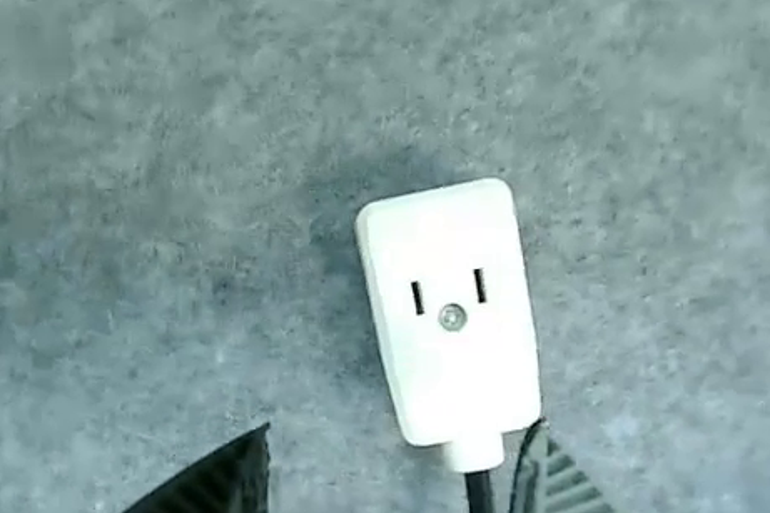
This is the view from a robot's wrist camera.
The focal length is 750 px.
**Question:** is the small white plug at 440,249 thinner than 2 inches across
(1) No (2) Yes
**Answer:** (2)

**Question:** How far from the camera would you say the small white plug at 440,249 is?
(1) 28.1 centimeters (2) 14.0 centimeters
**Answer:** (2)

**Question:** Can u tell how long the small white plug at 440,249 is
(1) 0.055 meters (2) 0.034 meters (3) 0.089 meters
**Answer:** (1)

